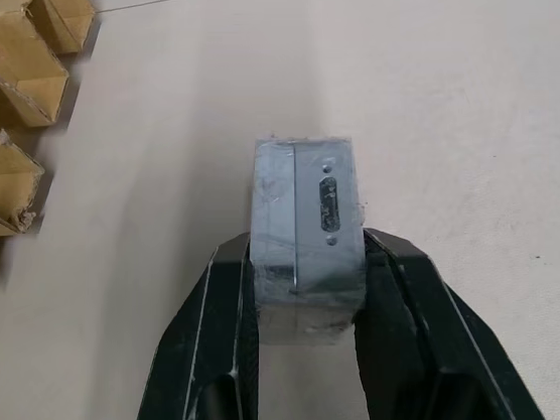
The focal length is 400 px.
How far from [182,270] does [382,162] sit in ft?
0.250

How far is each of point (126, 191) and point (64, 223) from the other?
0.078ft

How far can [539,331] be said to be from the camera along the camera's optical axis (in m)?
0.107

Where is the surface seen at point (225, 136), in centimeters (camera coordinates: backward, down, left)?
(-15.0, -2.8, 2.1)

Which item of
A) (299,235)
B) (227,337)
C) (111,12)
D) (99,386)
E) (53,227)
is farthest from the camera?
(111,12)

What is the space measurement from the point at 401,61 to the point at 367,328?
12.2cm

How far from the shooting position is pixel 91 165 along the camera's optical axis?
0.148m

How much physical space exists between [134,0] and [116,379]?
0.178 m

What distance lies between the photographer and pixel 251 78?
0.539 ft

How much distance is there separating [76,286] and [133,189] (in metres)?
0.038

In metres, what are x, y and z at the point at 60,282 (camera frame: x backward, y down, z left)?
(-0.126, 0.024, 0.071)

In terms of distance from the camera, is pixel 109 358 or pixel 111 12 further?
pixel 111 12

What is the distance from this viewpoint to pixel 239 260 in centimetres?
7.9

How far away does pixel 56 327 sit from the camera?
0.389 ft

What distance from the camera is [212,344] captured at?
6.0 cm

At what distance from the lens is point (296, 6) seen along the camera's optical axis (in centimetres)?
18.4

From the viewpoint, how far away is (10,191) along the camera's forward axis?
0.421 feet

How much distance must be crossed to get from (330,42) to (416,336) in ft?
0.466

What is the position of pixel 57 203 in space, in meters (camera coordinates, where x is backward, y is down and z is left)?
(-0.141, -0.002, 0.081)

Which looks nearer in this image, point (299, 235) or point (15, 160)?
point (299, 235)

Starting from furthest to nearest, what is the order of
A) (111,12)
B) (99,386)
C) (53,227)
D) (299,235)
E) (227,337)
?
(111,12), (53,227), (99,386), (299,235), (227,337)

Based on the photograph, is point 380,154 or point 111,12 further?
point 111,12

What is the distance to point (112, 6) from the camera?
0.196m
